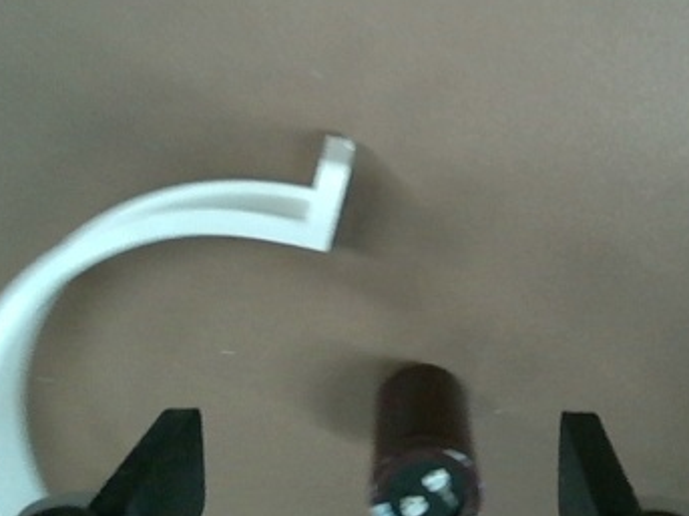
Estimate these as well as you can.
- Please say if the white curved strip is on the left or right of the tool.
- Left
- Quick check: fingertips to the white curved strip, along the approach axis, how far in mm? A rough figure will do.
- 49 mm
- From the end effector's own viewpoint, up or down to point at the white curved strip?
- Up
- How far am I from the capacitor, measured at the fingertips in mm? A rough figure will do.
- 38 mm
